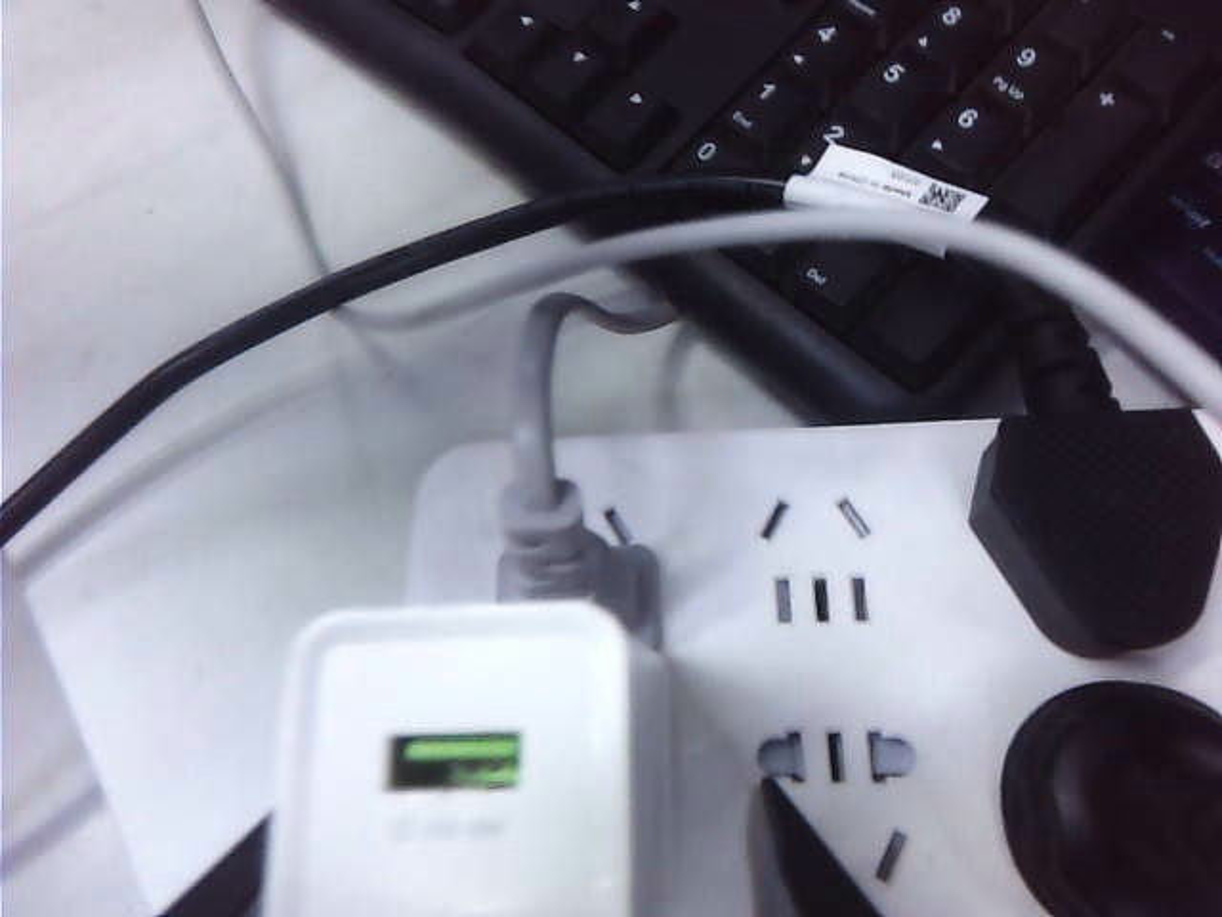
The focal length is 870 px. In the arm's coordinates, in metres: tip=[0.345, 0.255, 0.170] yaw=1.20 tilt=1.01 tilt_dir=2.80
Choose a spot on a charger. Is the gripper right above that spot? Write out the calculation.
Charger: pixel (468, 765)
Where the gripper would land: (540, 793)
Gap right in the image ≈ -0.004 m
Gap up in the image ≈ 0.001 m
Image right, in the arm's axes = (cos(yaw), sin(yaw)) = (cos(1.20), sin(1.20)) = (0.362, 0.932)
Image up, in the arm's axes = (-sin(yaw), cos(yaw)) = (-0.932, 0.362)
Move = gap right × image right + gap up × image up = -0.004 × (0.362, 0.932) + 0.001 × (-0.932, 0.362) = (-0.002, -0.003) m
Goal = tip + move = (0.345, 0.255) + (-0.002, -0.003) = (0.343, 0.252) m
Distance to move = √((-0.002)² + (-0.003)²) = 0.004 m
Lined up (within 0.02 m)? 0.004 < 0.02, so yes
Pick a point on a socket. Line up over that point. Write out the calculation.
Socket: pixel (821, 516)
Where the gripper would land: (540, 793)
Gap right in the image ≈ 0.041 m
Gap up in the image ≈ 0.051 m
Image right, in the arm's axes = (cos(yaw), sin(yaw)) = (cos(1.20), sin(1.20)) = (0.362, 0.932)
Image up, in the arm's axes = (-sin(yaw), cos(yaw)) = (-0.932, 0.362)
Move = gap right × image right + gap up × image up = 0.041 × (0.362, 0.932) + 0.051 × (-0.932, 0.362) = (-0.033, 0.057) m
Goal = tip + move = (0.345, 0.255) + (-0.033, 0.057) = (0.312, 0.312) m
Distance to move = √((-0.033)² + 0.057²) = 0.066 m
Lined up to begin with (within 0.02 m)? 0.066 ≥ 0.02, so no
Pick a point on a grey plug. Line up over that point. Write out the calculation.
Grey plug: pixel (564, 547)
Where the gripper would land: (540, 793)
Gap right in the image ≈ 0.000 m
Gap up in the image ≈ 0.032 m
Image right, in the arm's axes = (cos(yaw), sin(yaw)) = (cos(1.20), sin(1.20)) = (0.362, 0.932)
Image up, in the arm's axes = (-sin(yaw), cos(yaw)) = (-0.932, 0.362)
Move = gap right × image right + gap up × image up = 0.000 × (0.362, 0.932) + 0.032 × (-0.932, 0.362) = (-0.030, 0.012) m
Goal = tip + move = (0.345, 0.255) + (-0.030, 0.012) = (0.315, 0.267) m
Distance to move = √((-0.030)² + 0.012²) = 0.032 m
Lined up to begin with (within 0.02 m)? 0.032 ≥ 0.02, so no
